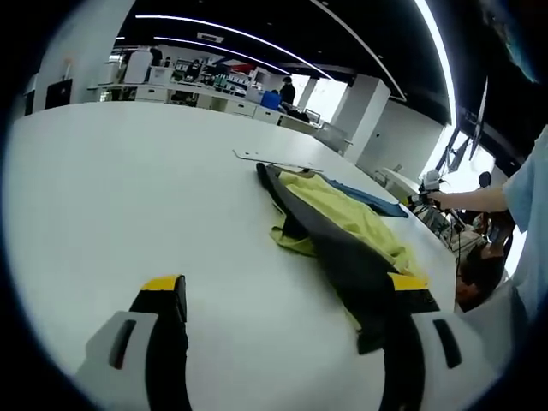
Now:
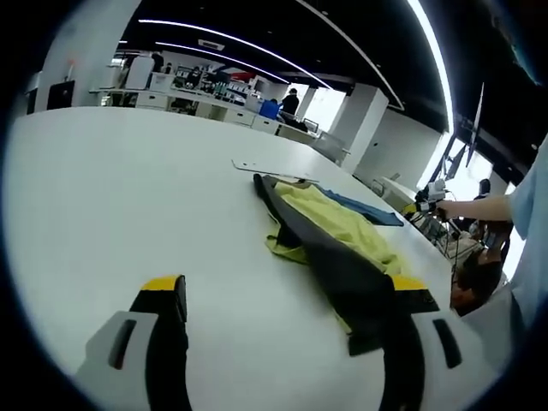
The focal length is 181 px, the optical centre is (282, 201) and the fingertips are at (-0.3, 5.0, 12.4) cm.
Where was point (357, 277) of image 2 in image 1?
[367, 270]
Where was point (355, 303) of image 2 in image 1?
[364, 298]
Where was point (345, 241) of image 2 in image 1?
[353, 231]
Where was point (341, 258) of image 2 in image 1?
[349, 249]
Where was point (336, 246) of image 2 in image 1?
[343, 237]
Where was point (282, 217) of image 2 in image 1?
[288, 207]
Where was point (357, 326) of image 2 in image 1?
[366, 323]
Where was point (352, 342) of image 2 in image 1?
[361, 339]
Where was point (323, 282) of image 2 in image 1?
[331, 274]
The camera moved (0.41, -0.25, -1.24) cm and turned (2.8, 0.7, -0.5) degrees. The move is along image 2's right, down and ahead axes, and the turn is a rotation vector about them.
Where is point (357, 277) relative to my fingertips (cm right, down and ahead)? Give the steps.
In image 1: (367, 270)
Lens distortion: too large to triangulate
Depth ≈ 19.0 cm
Right of the camera ≈ 9.0 cm
Down from the camera ≈ 9.1 cm
Offset = (right, down, depth) - fingertips = (9.0, 9.1, 19.0) - (-0.3, 5.0, 12.4) = (9.3, 4.1, 6.6) cm
Between the fingers? no
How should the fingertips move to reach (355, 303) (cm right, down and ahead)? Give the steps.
In image 1: (364, 298)
Lens distortion: too large to triangulate
Depth ≈ 17.0 cm
Right of the camera ≈ 8.4 cm
Down from the camera ≈ 11.6 cm
Offset = (right, down, depth) - fingertips = (8.4, 11.6, 17.0) - (-0.3, 5.0, 12.4) = (8.7, 6.6, 4.6) cm
Between the fingers? no
